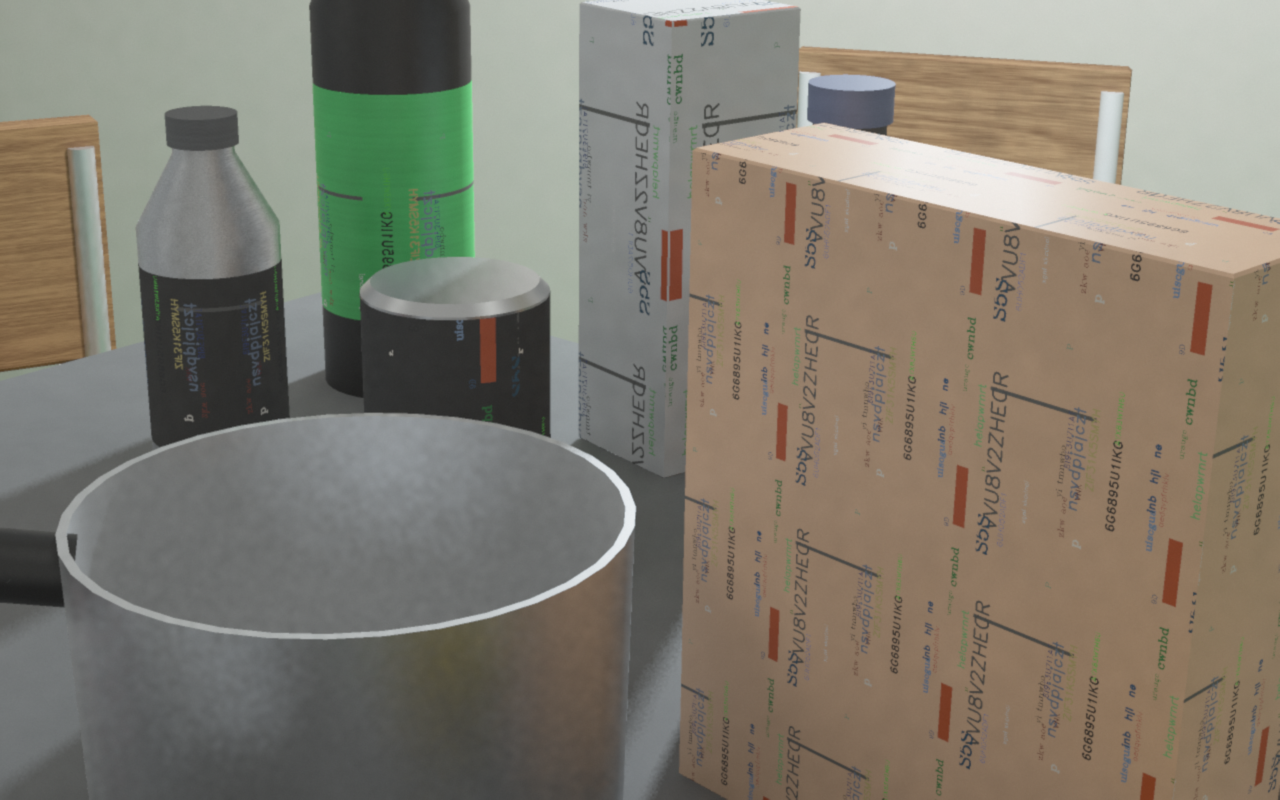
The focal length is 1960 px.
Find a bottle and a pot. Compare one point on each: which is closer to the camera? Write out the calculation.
Bottle: at (210, 286), depth ≈ 81.9 cm
Pot: at (336, 567), depth ≈ 67.8 cm
Compare the depths: 67.8 < 81.9
Closer to the camera: pot
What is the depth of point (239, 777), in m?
0.524
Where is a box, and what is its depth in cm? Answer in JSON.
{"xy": [642, 193], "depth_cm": 83.7}
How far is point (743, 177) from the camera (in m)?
0.548
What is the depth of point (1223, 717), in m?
0.495
